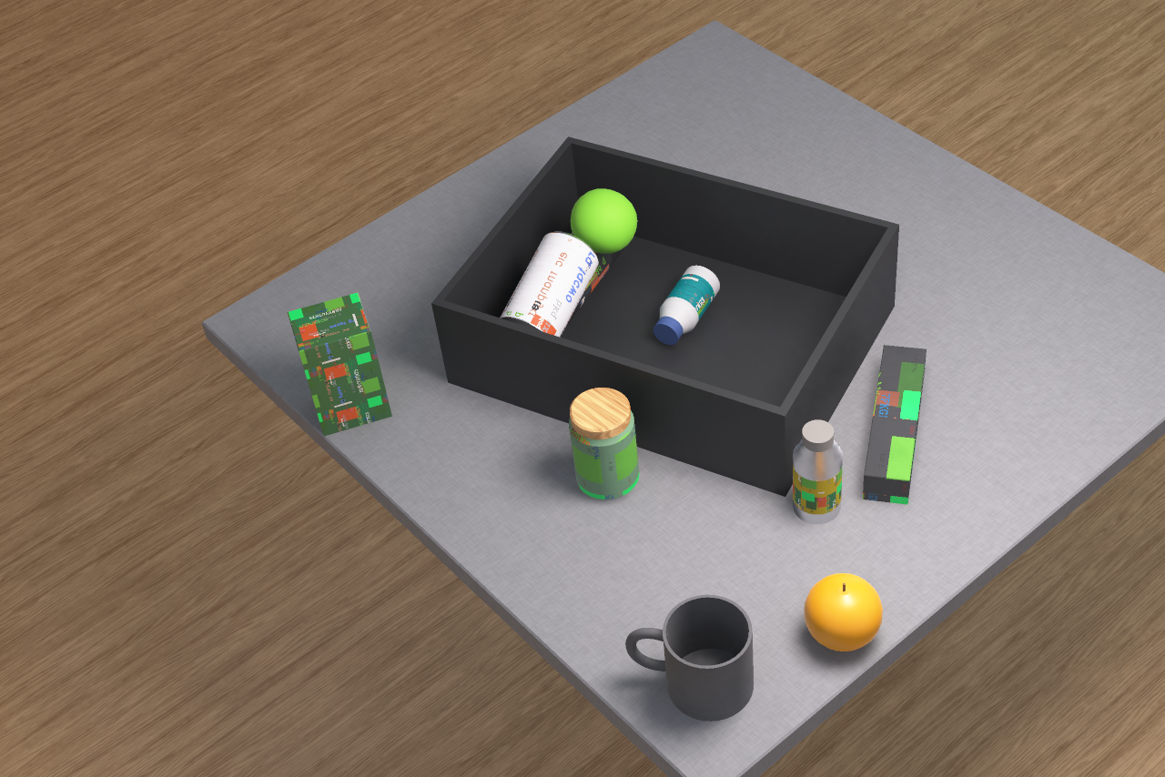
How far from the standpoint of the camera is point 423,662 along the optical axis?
7.727 feet

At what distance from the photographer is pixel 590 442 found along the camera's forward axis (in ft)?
5.461

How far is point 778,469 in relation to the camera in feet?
5.530

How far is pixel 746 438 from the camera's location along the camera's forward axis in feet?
5.500

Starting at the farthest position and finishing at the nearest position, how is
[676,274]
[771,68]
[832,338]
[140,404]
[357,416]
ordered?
[140,404], [771,68], [676,274], [357,416], [832,338]

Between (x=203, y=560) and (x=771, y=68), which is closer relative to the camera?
(x=771, y=68)

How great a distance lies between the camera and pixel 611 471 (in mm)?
1691

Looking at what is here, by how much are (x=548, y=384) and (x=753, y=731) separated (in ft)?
1.445

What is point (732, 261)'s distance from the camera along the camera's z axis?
6.388 ft

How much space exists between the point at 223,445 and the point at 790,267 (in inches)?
44.45

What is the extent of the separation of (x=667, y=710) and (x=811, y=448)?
0.928 ft

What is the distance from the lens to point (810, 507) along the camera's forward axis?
166.6 cm

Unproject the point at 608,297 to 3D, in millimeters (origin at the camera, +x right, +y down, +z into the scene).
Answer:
(29, -103, 1930)

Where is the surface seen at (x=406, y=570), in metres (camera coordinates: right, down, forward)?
(-0.256, 0.263, 2.471)

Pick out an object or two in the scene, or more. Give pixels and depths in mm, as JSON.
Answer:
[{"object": "box", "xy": [895, 425], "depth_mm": 1712}, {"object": "mug", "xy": [706, 644], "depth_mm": 1583}]

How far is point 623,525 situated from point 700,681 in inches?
9.85

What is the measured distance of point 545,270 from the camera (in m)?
1.795

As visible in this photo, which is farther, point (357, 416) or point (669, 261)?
point (669, 261)
